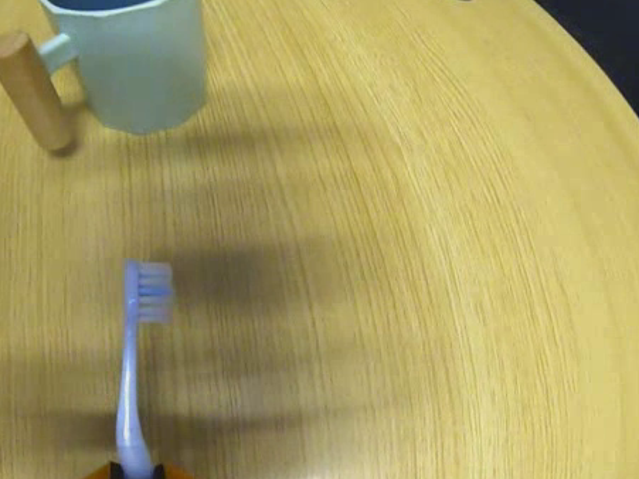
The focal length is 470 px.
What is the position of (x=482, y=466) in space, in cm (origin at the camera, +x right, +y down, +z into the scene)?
(9.9, 12.2, 21.2)

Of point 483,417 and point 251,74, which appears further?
point 251,74

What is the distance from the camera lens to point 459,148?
0.30 metres

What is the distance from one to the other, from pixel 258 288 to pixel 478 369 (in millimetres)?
128

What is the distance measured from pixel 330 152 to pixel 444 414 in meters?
0.17

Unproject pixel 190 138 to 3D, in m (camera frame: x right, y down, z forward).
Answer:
(-0.071, -0.068, 0.262)

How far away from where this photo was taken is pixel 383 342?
0.750 feet

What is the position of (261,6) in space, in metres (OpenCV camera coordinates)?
(-0.024, -0.211, 0.336)

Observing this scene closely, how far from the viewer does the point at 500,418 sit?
0.23 meters

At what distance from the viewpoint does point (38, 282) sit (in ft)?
0.67

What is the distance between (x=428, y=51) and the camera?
0.34 meters

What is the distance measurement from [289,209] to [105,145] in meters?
0.11

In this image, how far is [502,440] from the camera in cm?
22.1

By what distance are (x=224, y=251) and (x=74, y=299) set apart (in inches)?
3.18

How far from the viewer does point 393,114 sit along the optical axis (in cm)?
30.2

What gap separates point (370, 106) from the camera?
301 mm

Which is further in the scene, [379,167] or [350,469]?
[379,167]

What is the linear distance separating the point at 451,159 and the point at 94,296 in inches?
9.21

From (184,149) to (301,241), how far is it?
89 mm

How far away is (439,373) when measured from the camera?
22.8 cm
